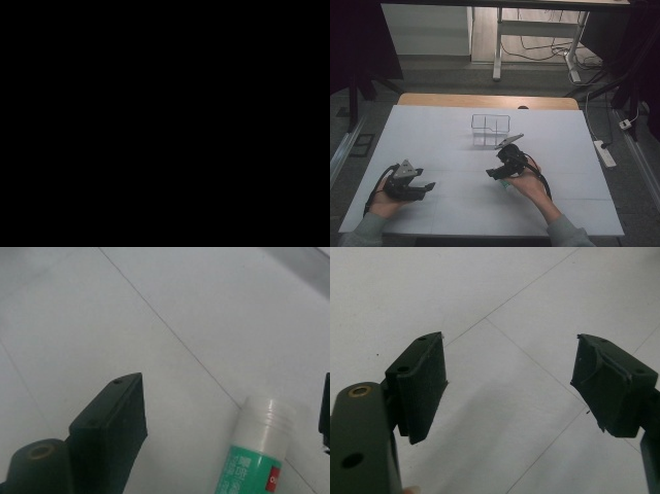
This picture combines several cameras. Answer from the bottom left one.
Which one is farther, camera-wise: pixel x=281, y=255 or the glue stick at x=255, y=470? pixel x=281, y=255
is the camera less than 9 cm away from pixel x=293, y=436 Nope
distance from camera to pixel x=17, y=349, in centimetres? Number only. 20.0
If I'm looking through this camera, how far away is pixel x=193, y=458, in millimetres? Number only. 148
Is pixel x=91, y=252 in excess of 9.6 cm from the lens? Yep
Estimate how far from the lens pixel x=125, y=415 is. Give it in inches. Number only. 3.2
